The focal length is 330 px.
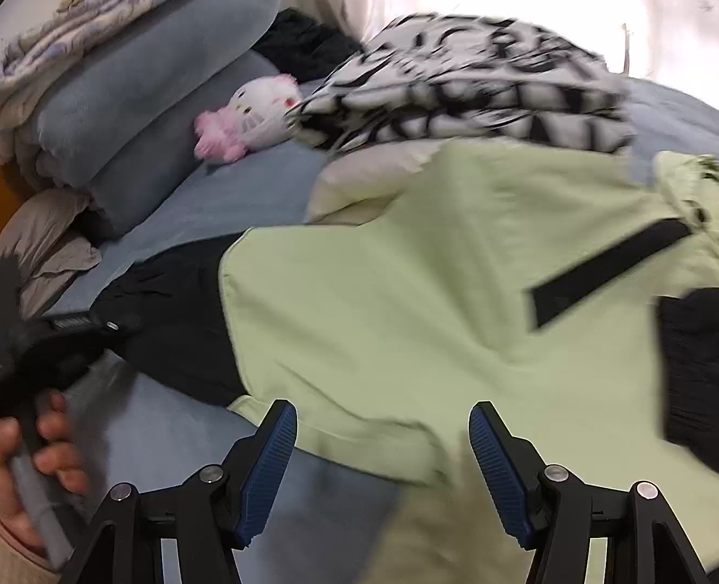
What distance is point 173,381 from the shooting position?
0.252 metres

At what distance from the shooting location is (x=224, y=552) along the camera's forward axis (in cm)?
4.7

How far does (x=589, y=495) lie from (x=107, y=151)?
943 millimetres

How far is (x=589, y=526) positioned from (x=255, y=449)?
0.089m

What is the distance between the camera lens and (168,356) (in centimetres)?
26.5

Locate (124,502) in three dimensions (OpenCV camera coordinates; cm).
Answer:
(-5.9, 5.0, 5.4)

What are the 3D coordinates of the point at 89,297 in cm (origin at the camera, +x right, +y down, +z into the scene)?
(-55.9, -0.3, 51.9)

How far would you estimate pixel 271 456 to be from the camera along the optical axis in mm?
85

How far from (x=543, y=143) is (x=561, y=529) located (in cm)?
25.6

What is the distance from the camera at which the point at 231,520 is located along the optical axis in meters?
0.059

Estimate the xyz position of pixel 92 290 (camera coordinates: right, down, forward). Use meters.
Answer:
(-0.565, -0.016, 0.535)

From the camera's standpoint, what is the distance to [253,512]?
6.6 cm

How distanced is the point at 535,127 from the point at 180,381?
35.8 cm

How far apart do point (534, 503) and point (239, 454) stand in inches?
3.15

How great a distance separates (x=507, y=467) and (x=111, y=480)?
13.00 inches

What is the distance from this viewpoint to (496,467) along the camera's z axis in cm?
8.2

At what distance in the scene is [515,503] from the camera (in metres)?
0.065

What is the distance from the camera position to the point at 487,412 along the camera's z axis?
100 millimetres
